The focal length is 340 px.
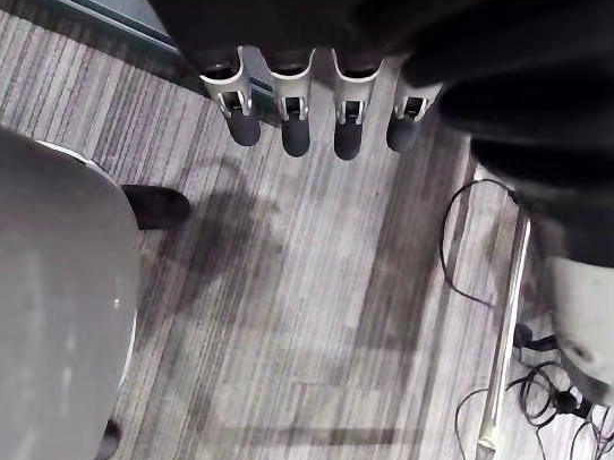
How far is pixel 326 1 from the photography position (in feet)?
0.209

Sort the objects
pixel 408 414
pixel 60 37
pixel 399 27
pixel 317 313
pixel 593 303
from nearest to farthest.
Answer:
pixel 399 27 < pixel 593 303 < pixel 60 37 < pixel 317 313 < pixel 408 414

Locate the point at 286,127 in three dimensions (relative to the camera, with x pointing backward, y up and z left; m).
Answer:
(-0.157, 0.046, 0.009)

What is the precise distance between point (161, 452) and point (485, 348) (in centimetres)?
73.9

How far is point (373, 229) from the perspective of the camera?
72.0 centimetres

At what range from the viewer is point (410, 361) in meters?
0.761

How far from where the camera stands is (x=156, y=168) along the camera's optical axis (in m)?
0.576

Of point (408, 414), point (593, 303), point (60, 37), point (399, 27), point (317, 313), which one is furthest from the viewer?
point (408, 414)

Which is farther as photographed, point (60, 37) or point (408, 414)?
point (408, 414)

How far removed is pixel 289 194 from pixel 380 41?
59.3 centimetres

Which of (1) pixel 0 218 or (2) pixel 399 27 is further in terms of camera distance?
(1) pixel 0 218

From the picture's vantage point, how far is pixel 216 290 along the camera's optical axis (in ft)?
2.012

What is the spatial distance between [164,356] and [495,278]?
0.766 metres

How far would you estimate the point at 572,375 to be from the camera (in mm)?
117

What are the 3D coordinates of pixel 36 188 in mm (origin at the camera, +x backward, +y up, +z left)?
(-156, 17, 113)

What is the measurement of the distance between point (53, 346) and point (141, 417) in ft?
1.693

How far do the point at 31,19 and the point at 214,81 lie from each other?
23.16 inches

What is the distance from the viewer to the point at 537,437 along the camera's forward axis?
0.919 metres

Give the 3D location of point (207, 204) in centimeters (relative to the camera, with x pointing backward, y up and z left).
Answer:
(-60.5, 4.3, 16.5)

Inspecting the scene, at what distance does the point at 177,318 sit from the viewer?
0.592m

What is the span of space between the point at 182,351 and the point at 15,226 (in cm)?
50.6

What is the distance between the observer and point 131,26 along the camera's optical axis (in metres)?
0.455

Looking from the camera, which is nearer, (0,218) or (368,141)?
(0,218)
